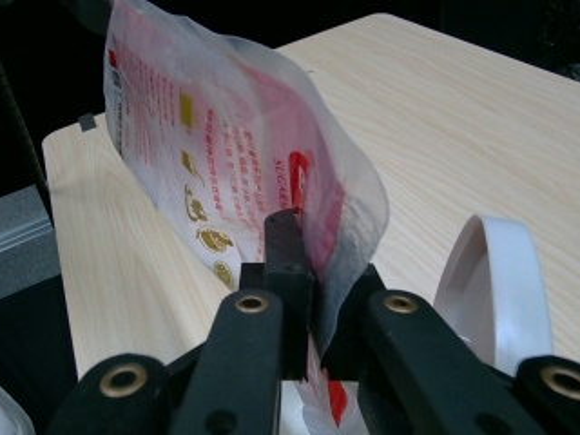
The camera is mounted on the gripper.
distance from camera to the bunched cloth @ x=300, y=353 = Not in the image.
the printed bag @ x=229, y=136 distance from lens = 13 cm.
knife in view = False.
